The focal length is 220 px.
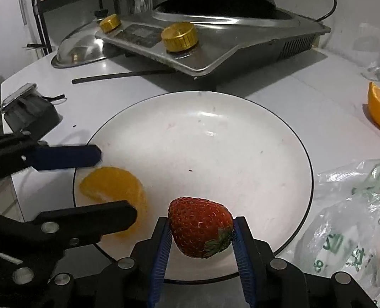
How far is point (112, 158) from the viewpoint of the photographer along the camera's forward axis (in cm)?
19.0

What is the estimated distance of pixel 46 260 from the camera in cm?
6.5

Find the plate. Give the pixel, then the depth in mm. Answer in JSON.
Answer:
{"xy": [211, 146], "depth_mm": 204}

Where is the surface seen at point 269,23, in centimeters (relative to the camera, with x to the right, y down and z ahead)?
(11.4, -19.7, 26.7)

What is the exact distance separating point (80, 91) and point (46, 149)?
23.5 centimetres

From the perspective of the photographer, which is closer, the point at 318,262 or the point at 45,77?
the point at 318,262

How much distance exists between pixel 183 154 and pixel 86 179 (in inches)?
3.46

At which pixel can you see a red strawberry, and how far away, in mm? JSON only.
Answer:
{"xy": [199, 231], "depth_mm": 102}

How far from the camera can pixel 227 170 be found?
0.183m

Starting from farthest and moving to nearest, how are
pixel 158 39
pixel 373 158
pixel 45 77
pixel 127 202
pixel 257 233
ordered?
pixel 45 77 > pixel 158 39 > pixel 373 158 > pixel 257 233 > pixel 127 202

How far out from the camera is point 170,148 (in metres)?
0.203

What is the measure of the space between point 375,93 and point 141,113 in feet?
1.011

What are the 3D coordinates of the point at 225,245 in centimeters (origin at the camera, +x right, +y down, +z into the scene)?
(1.8, 4.7, 10.5)

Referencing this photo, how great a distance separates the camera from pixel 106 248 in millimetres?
116

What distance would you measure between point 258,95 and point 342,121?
12.1 cm

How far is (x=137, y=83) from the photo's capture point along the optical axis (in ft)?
1.054

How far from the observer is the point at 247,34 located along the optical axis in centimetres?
23.5

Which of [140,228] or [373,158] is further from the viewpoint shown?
[373,158]

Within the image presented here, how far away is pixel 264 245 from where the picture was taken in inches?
3.56
